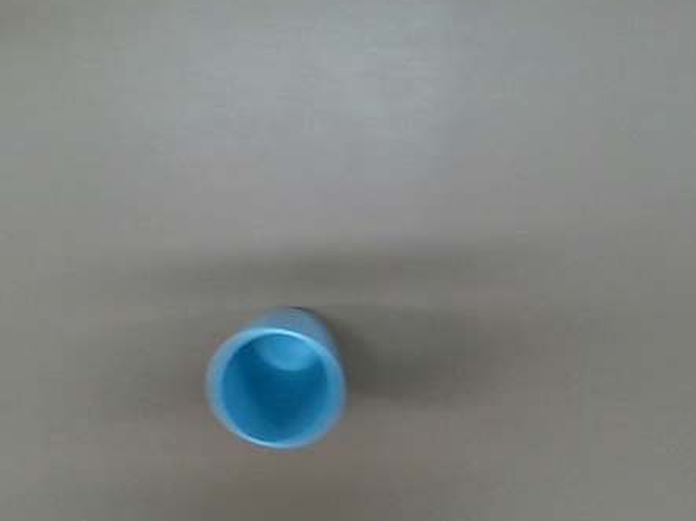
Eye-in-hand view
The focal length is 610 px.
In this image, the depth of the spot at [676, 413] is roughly 47.2 centimeters.
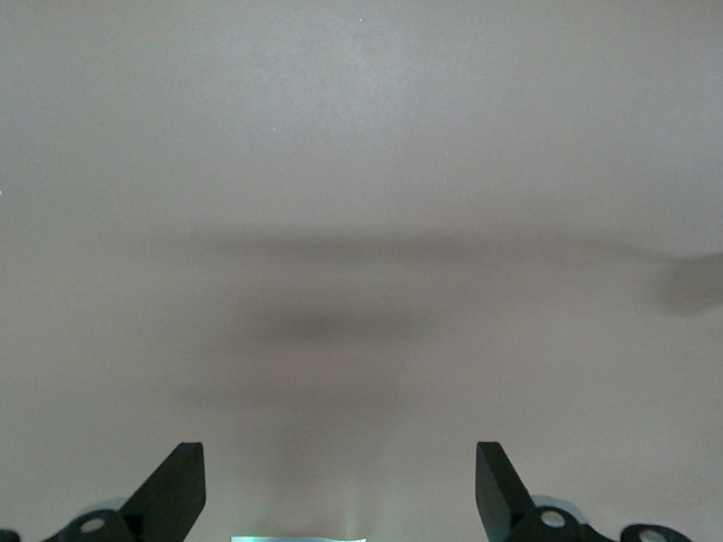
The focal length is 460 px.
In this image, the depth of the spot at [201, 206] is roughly 52.6 centimeters.
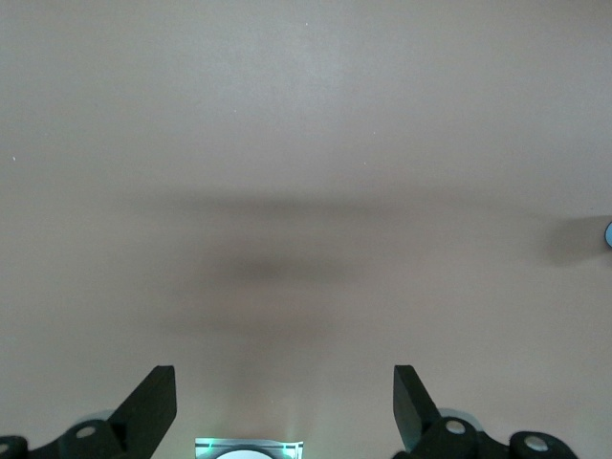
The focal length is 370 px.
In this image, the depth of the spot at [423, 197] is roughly 54.8 centimeters.
